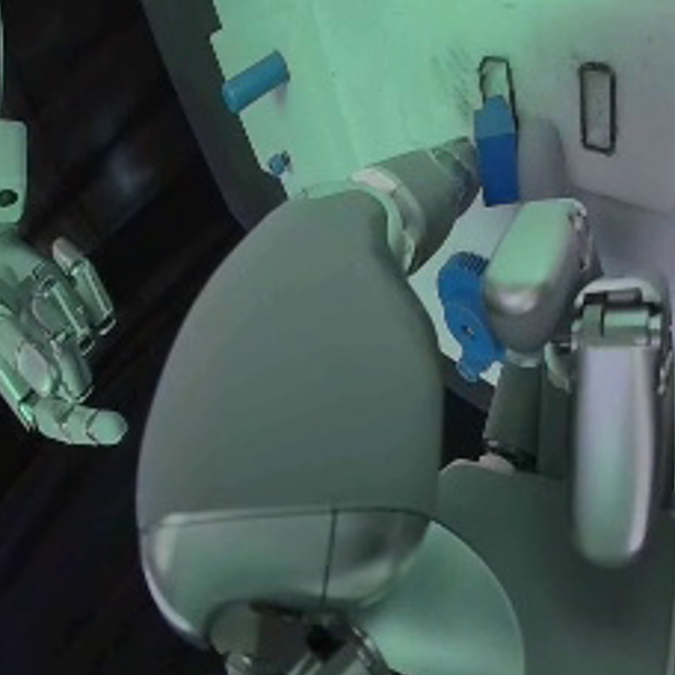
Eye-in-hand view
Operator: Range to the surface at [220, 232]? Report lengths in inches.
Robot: approx. 53 inches
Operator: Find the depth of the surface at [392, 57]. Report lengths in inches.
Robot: approx. 6 inches
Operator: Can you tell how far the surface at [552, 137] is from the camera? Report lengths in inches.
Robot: approx. 4 inches
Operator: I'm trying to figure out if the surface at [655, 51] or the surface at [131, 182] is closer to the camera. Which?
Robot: the surface at [655, 51]
